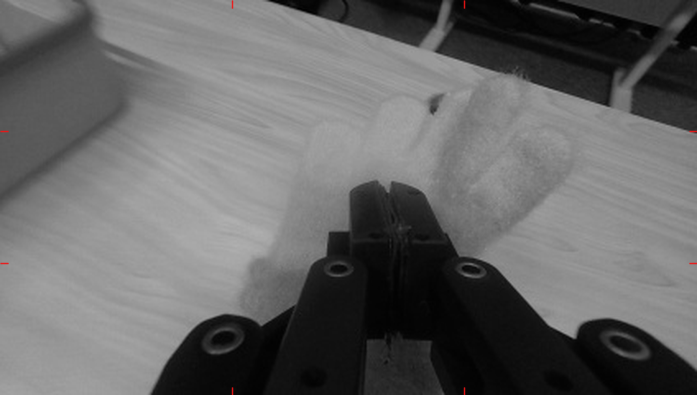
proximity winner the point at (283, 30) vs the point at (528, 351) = the point at (528, 351)
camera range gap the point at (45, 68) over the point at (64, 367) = 4 cm
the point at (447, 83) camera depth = 37 cm
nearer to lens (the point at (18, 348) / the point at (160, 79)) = the point at (18, 348)
